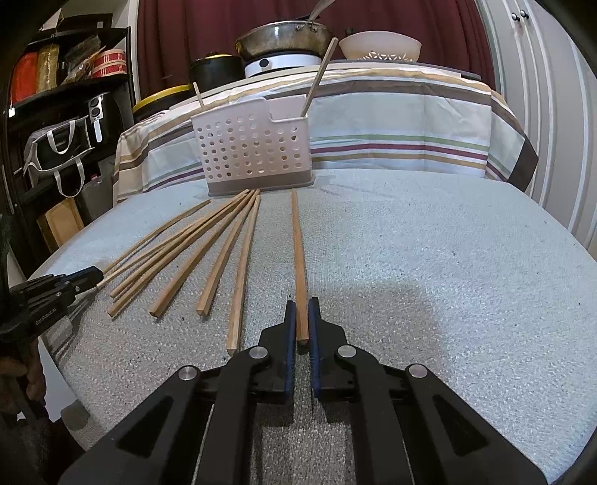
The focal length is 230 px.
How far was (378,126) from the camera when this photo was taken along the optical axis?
41.7 centimetres

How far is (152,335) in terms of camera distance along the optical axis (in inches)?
4.98

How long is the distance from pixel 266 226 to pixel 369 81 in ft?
1.307

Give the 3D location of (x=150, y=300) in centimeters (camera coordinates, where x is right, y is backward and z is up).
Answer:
(-12.5, -15.8, -4.0)

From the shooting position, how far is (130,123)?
80.5cm

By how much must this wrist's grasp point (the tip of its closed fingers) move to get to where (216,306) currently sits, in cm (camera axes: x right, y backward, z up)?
(-5.9, -1.8, -0.2)

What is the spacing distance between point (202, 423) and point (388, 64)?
0.632 meters

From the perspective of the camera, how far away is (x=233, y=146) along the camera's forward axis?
1.043ft

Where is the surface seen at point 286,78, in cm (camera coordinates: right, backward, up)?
(-3.3, -42.7, 40.9)

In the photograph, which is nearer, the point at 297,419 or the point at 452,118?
the point at 297,419

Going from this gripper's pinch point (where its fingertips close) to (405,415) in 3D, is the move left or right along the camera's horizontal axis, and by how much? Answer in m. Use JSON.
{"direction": "right", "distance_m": 0.031}

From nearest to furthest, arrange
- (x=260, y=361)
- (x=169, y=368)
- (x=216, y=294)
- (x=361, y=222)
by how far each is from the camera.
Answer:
(x=260, y=361)
(x=169, y=368)
(x=216, y=294)
(x=361, y=222)

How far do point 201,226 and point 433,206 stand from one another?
0.274m

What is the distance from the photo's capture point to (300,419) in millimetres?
81

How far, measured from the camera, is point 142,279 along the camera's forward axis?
0.571 feet

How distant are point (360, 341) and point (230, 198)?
30.0 centimetres

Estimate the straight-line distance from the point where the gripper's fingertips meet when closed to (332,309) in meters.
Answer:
0.018

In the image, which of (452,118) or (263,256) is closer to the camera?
(263,256)

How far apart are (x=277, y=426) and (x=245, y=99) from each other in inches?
23.25

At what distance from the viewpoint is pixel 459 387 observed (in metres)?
0.075

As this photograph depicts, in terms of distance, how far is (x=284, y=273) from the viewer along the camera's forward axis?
0.168 metres

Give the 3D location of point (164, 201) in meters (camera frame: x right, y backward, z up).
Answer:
(-0.274, -0.394, 0.100)

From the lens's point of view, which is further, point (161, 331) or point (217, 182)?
point (217, 182)

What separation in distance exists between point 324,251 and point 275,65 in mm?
610

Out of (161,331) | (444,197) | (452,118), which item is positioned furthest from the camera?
(452,118)

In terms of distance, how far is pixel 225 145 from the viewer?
1.035 feet

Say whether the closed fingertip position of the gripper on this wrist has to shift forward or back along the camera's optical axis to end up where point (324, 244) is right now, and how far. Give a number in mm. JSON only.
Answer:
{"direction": "forward", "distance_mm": 64}
